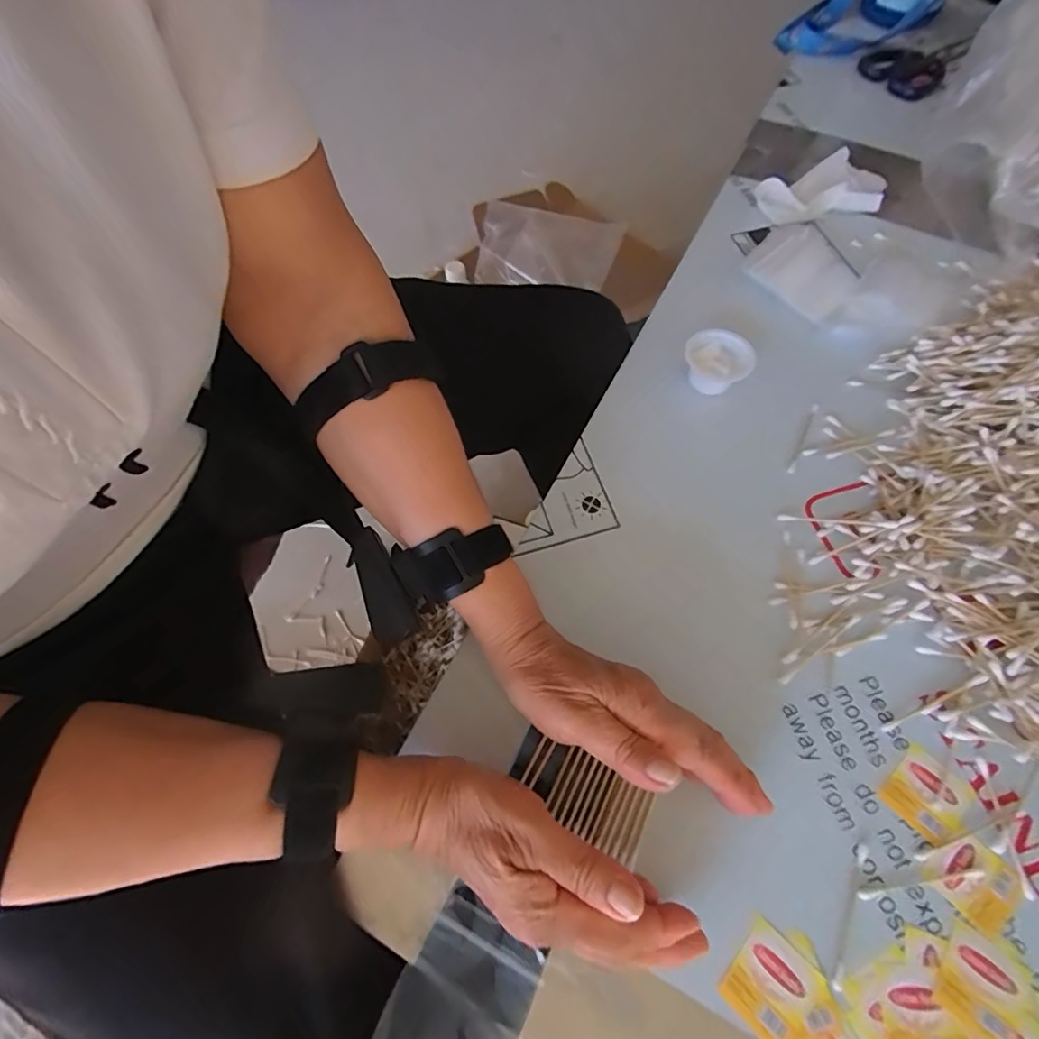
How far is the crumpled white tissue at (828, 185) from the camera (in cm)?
52.3
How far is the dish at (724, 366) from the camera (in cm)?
42.9
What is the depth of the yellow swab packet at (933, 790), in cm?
31.1
